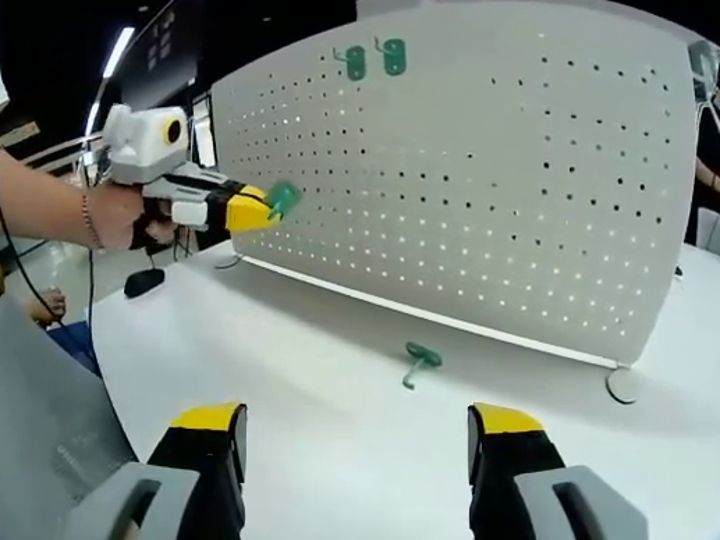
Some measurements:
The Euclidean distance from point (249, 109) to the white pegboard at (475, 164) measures 14.3 in.
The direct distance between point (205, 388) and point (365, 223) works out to 10.9 in.
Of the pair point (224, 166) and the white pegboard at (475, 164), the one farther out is point (224, 166).
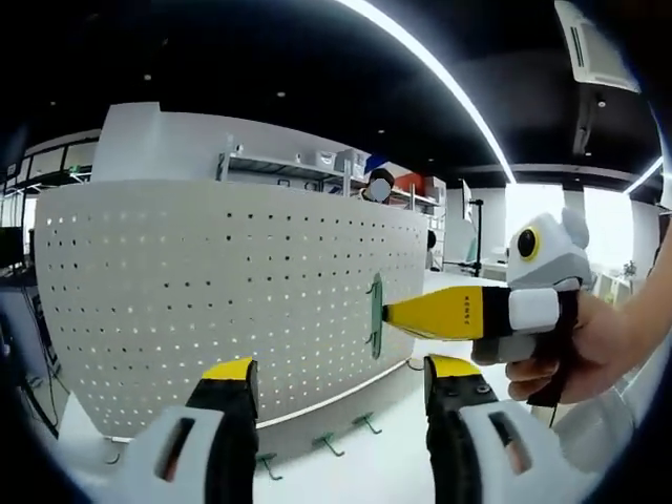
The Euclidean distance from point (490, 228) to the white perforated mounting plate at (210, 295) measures 236.3 in.
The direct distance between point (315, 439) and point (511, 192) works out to 250.7 in.
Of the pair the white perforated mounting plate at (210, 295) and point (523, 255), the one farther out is the white perforated mounting plate at (210, 295).
